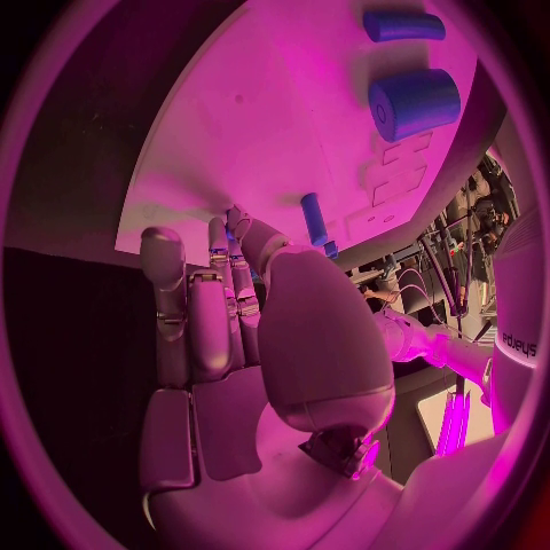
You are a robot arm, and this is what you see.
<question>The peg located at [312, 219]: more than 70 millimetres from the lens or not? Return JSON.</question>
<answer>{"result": true}</answer>
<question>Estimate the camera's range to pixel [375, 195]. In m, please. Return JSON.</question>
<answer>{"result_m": 0.130}</answer>
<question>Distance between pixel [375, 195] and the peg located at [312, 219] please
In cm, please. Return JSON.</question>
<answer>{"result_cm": 7.7}</answer>
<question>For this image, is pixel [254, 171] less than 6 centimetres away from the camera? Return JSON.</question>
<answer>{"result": false}</answer>
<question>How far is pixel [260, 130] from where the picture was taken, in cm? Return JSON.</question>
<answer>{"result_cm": 7.9}</answer>
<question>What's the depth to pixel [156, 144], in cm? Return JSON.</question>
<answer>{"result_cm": 6.3}</answer>
